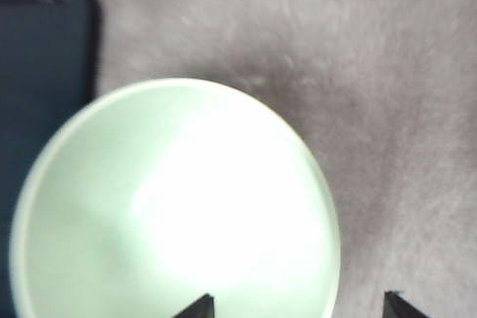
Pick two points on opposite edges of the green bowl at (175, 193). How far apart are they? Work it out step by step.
True span ≈ 13.6 cm
Edges: (22, 193), (332, 305)
Span in pixels = √((332 − 22)² + (305 − 193)²) = 330 px
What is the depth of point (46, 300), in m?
0.189
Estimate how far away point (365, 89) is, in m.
0.211
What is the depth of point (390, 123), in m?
0.209
